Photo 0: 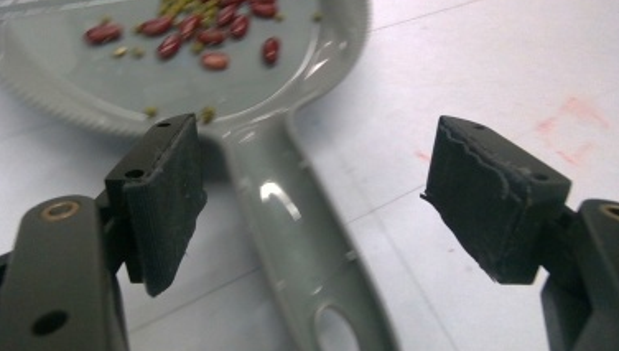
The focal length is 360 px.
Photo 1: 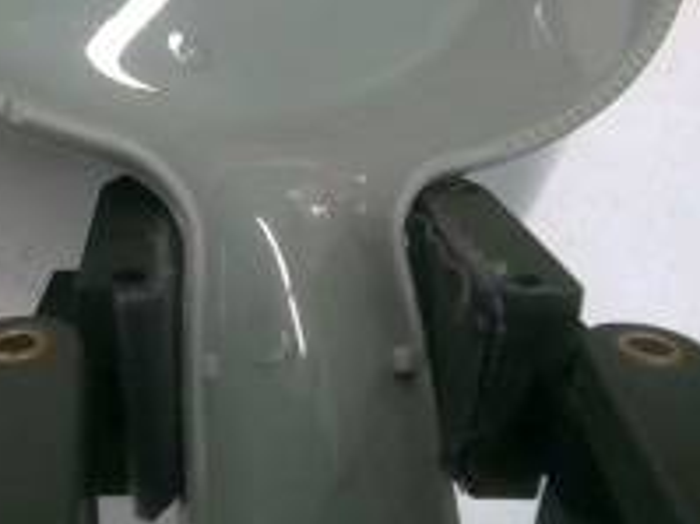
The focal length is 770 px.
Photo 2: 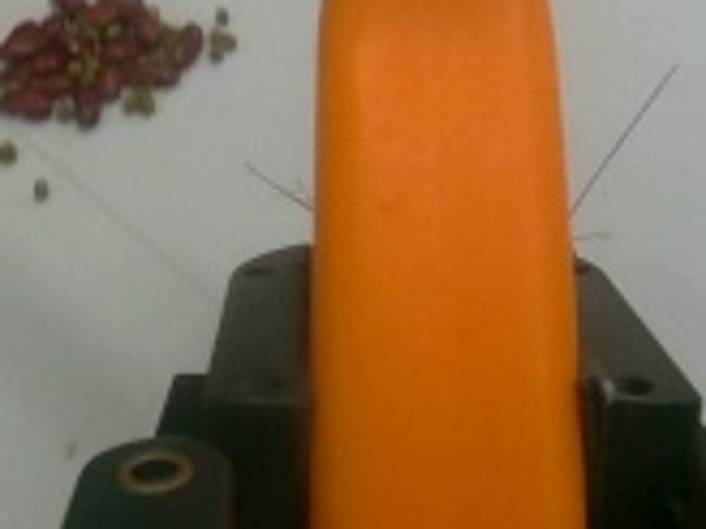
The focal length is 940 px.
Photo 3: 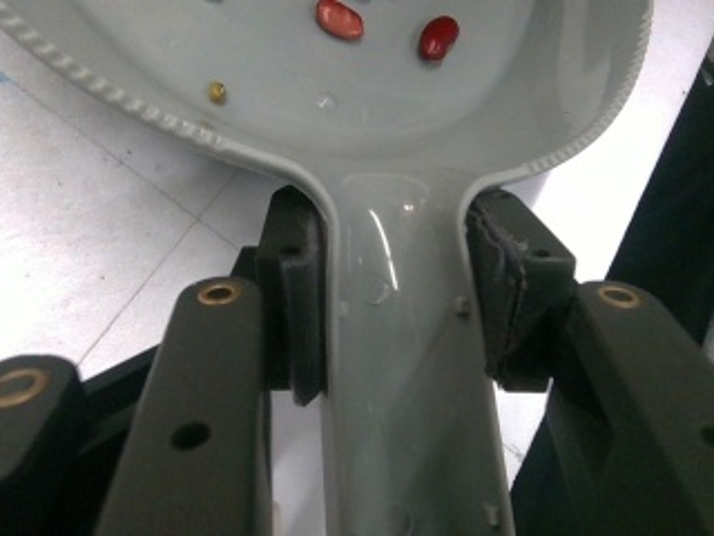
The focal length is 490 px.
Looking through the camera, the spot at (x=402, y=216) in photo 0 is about 16.0 centimetres away.
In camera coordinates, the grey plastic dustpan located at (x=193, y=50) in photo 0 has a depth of 17.5 centimetres.
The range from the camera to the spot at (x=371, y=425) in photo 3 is 8.1 centimetres.
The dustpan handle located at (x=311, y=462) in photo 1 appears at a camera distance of 8.4 centimetres.
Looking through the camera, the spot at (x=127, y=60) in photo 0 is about 16.6 centimetres away.
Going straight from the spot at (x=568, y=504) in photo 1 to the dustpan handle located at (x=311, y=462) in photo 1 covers 2.7 centimetres.
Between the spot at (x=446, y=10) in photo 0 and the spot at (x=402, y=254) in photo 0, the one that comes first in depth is the spot at (x=402, y=254) in photo 0.
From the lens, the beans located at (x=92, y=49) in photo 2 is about 26.6 centimetres away.
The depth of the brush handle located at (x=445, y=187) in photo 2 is 8.4 centimetres.
